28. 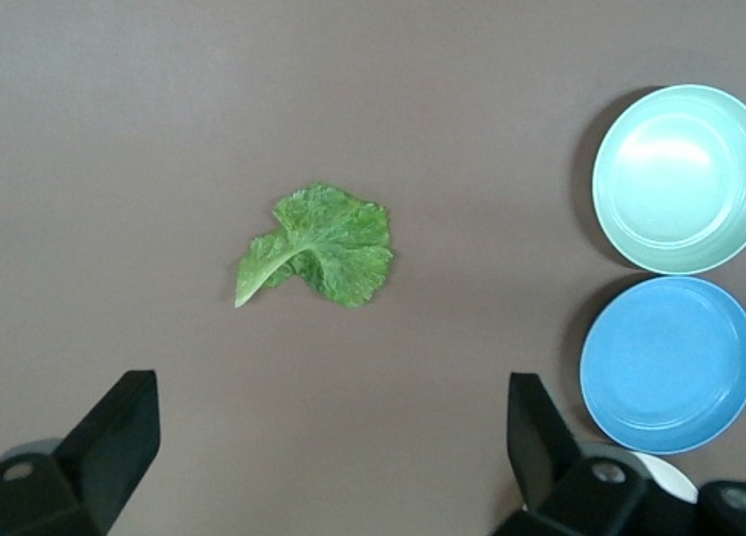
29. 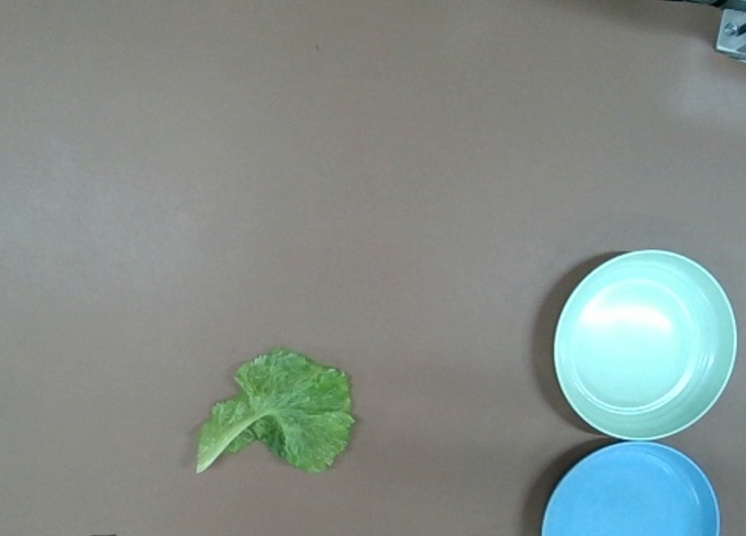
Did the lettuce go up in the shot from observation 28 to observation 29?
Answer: No
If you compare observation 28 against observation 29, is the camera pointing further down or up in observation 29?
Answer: Up
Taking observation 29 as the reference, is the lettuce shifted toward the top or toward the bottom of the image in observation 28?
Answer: Toward the top
